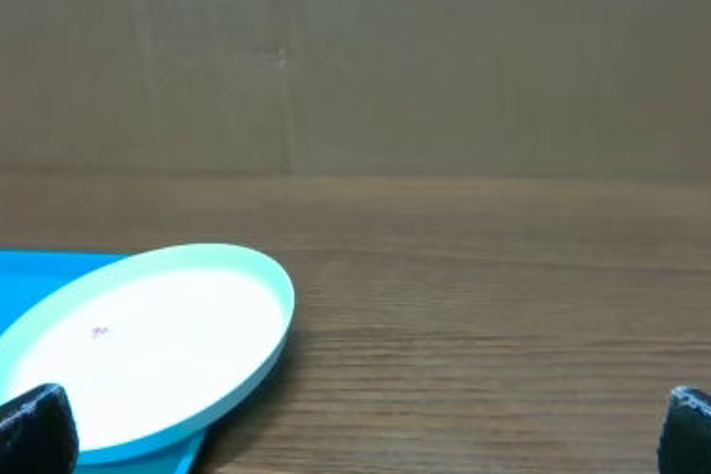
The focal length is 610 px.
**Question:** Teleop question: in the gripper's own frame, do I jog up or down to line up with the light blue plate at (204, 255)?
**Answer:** Down.

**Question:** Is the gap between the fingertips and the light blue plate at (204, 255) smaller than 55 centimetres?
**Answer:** Yep.

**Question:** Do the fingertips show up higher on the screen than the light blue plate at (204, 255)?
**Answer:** Nope.

